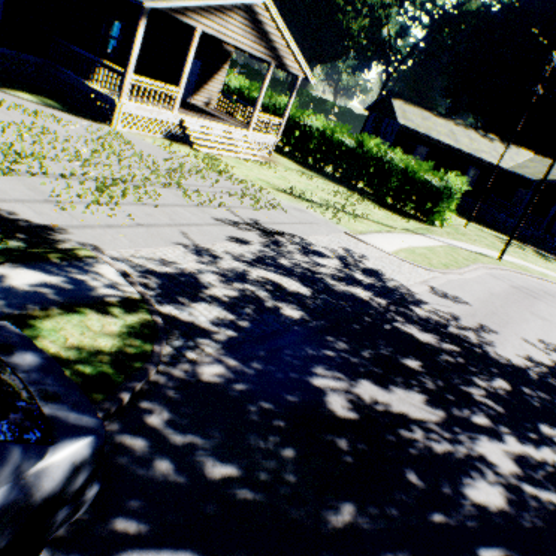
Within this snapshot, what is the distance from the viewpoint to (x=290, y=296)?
9.91 meters

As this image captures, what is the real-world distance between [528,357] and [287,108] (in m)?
18.3

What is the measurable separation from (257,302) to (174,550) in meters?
5.22

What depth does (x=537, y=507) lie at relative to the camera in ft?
21.5

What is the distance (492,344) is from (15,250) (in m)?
10.6

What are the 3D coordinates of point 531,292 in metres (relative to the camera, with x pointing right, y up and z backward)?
(10.74, -0.59, -19.56)

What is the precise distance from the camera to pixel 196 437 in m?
5.54

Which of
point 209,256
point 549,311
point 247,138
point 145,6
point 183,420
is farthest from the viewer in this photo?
point 247,138

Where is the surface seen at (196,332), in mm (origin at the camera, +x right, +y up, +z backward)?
(-1227, -823, -7468)

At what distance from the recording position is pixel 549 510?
6589mm

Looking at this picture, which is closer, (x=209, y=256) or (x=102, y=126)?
(x=209, y=256)

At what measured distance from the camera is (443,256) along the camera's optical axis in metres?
19.0

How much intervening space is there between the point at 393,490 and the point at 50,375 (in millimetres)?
4157

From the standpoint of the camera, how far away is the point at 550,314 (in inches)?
678

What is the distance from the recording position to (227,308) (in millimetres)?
8497

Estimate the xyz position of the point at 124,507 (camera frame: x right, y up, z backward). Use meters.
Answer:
(-1.37, -2.06, -4.51)

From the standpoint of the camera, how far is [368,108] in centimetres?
4619

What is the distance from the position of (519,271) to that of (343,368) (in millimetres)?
18003

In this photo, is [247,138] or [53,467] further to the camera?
[247,138]

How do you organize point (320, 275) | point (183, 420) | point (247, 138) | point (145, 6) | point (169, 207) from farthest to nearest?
point (247, 138)
point (145, 6)
point (169, 207)
point (320, 275)
point (183, 420)

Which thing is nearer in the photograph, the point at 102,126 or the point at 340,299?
the point at 340,299

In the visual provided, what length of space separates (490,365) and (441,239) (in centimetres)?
1268

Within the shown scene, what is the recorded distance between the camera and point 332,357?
829 cm
